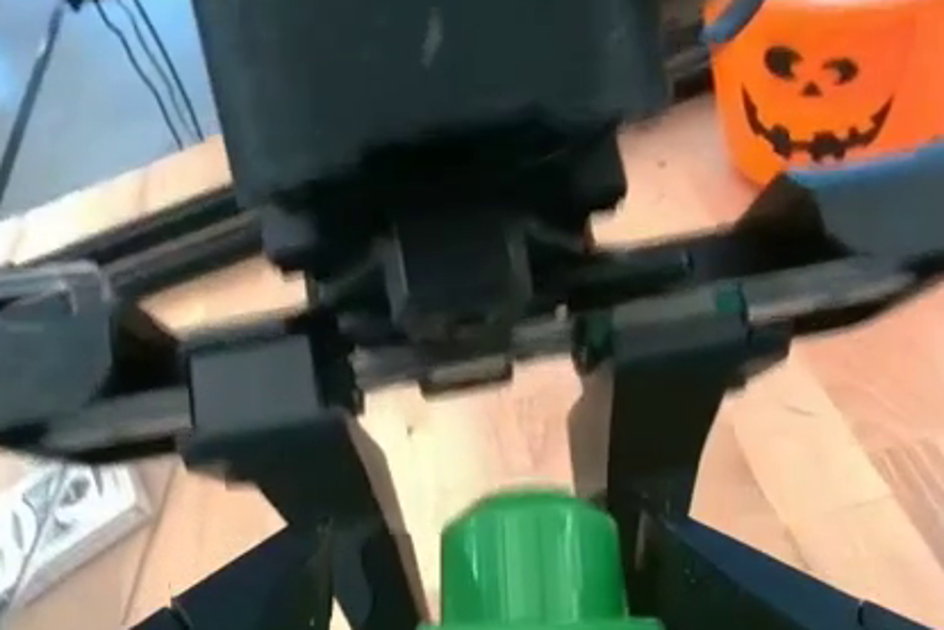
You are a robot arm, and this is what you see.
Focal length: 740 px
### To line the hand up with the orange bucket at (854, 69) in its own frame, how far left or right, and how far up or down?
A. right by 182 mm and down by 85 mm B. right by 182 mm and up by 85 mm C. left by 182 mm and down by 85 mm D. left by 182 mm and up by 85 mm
B.

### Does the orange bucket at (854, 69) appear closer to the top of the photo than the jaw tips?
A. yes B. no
A.

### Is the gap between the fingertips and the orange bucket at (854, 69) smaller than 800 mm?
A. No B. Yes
B.

